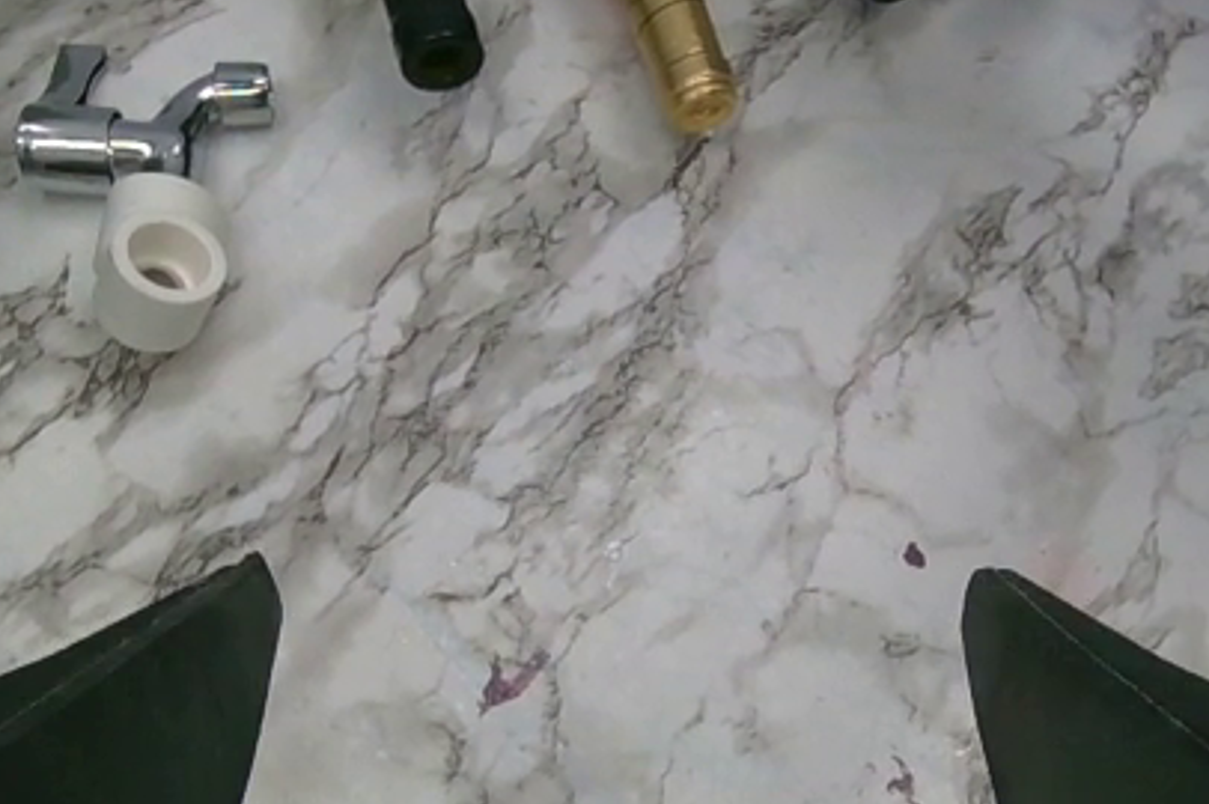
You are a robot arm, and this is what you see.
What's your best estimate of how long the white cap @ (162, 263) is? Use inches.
2.3
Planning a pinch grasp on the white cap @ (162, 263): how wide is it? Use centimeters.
3.7
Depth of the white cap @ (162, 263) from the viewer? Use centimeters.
36.3
